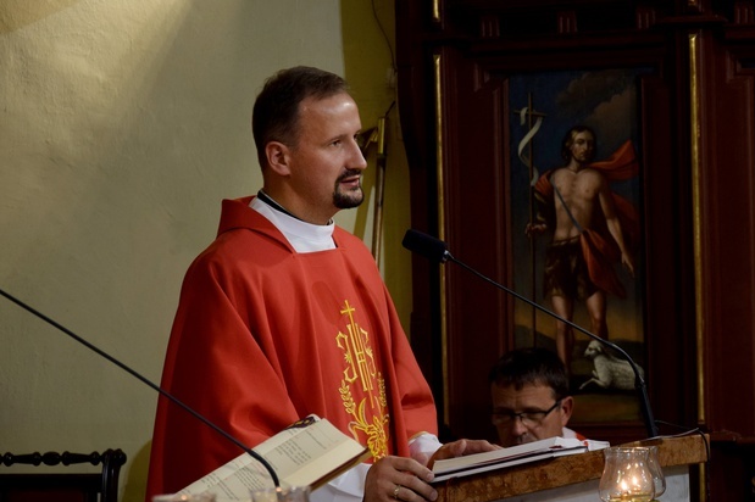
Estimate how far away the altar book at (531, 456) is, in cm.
555.5
